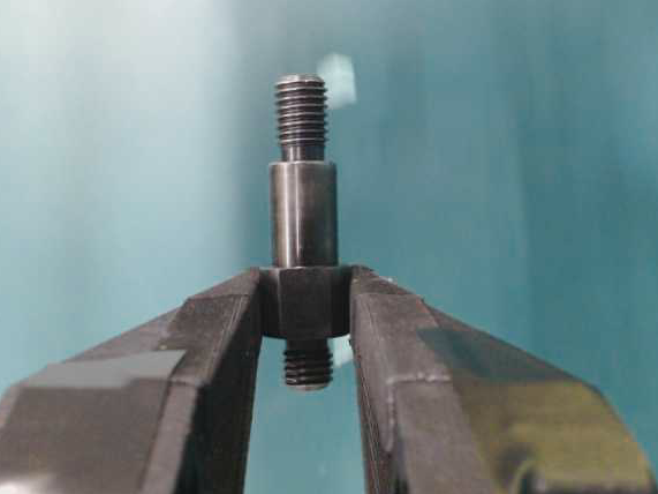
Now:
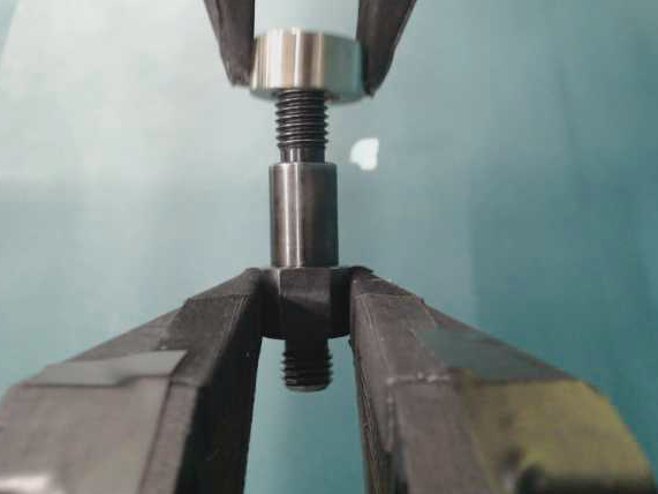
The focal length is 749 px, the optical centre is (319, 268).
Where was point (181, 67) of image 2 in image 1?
out of view
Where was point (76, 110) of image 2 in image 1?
out of view
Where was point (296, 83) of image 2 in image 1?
moved
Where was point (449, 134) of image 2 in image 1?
out of view
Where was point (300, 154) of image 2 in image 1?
moved
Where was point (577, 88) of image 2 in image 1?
out of view
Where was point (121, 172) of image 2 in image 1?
out of view
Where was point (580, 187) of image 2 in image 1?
out of view
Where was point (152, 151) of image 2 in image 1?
out of view
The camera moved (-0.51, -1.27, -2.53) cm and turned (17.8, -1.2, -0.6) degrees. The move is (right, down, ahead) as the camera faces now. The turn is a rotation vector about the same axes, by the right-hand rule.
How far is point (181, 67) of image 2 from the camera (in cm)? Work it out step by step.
In image 1: out of view, so can't triangulate
Estimated depth ≈ 32.7 cm
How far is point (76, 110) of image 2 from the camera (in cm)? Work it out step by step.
In image 1: out of view, so can't triangulate
Estimated depth ≈ 32.0 cm
